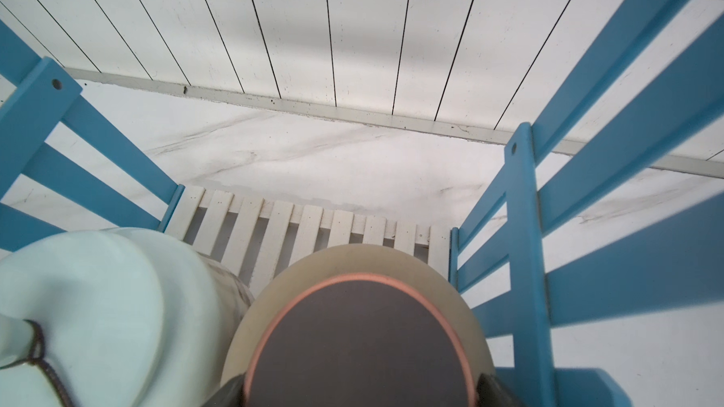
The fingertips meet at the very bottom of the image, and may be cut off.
**Question:** Operator here: in the gripper camera, should I jog up or down to aim at the pale-blue jar at column 93, row 308?
**Answer:** up

**Question:** I need the approach-axis distance from the fingertips to the pale-blue jar at column 93, row 308. Use centimeters. Leave out the unit.
**Answer:** 2.8

**Question:** Relative to the TCP, is the pale-blue jar at column 93, row 308 off to the right? Reply YES or NO.
**Answer:** NO

